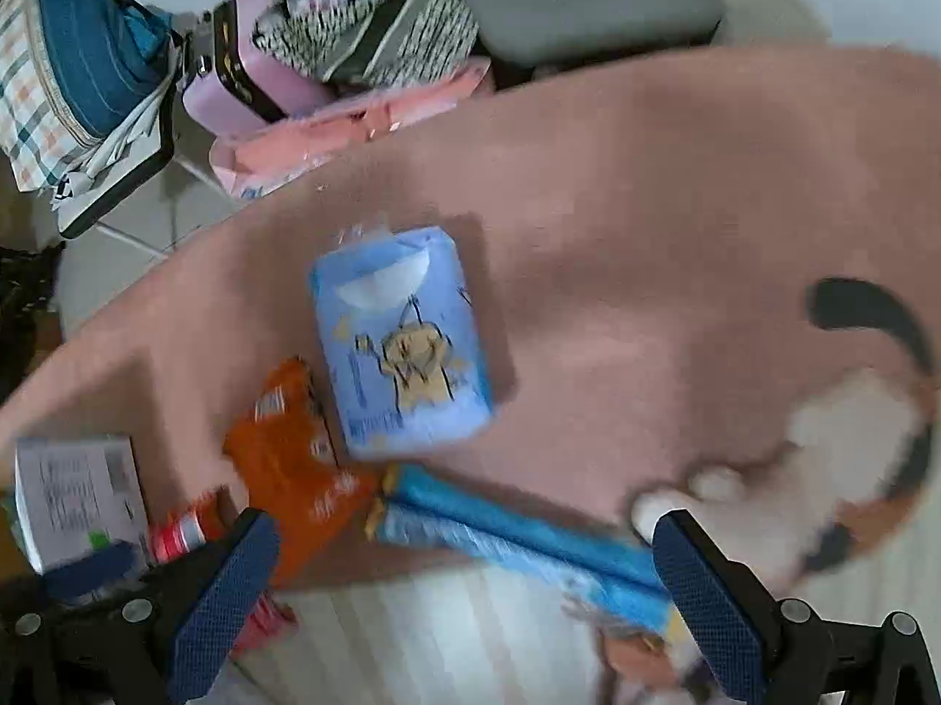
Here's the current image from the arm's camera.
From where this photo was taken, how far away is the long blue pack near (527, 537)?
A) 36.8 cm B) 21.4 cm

B

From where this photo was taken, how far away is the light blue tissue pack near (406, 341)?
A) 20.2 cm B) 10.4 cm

A

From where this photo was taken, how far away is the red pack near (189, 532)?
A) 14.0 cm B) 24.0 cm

B

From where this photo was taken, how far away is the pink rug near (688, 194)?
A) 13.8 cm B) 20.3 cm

B

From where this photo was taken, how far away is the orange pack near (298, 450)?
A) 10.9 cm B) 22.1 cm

B

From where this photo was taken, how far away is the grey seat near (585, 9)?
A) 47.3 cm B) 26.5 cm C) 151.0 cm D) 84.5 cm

A

